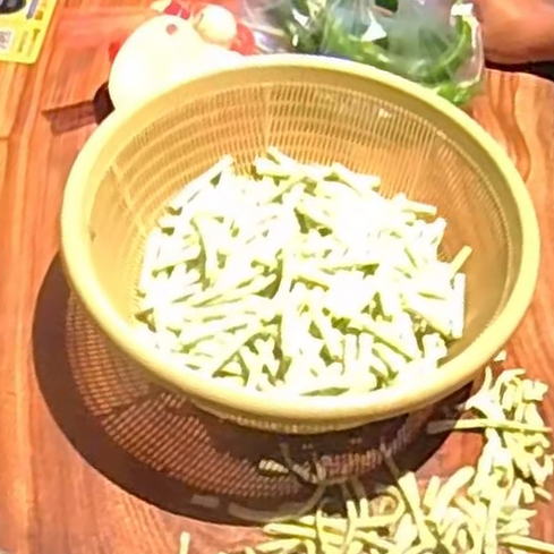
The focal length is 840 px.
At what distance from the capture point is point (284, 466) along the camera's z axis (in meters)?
0.585

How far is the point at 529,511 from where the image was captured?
570mm

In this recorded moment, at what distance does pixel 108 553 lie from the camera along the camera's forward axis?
546mm

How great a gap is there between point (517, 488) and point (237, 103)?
0.361 m

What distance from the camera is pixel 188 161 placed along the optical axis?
686mm

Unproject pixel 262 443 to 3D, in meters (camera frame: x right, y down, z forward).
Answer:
(-0.010, 0.117, 0.596)

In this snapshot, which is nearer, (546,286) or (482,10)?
(546,286)

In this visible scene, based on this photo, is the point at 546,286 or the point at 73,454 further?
the point at 546,286

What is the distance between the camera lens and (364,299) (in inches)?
23.50

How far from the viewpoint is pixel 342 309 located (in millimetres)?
592

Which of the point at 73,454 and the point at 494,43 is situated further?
the point at 494,43

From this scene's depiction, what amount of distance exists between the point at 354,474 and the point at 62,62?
0.506 m

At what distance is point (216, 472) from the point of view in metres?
0.581

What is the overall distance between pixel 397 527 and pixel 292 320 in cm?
15.2

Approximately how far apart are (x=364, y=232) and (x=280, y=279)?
9.3 cm

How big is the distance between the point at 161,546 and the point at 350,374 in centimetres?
16.5

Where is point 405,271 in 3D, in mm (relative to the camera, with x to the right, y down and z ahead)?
(98, -4, 638)

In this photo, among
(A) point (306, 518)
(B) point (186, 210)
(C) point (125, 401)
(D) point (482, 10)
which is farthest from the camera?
(D) point (482, 10)

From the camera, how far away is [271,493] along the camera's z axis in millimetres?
571

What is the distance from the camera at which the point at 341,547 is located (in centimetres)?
54.1

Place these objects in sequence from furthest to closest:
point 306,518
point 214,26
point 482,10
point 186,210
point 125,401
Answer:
point 482,10, point 214,26, point 186,210, point 125,401, point 306,518

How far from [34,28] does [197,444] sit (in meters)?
0.507

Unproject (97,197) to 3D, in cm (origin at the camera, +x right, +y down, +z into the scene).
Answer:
(-13.1, -5.8, 61.8)
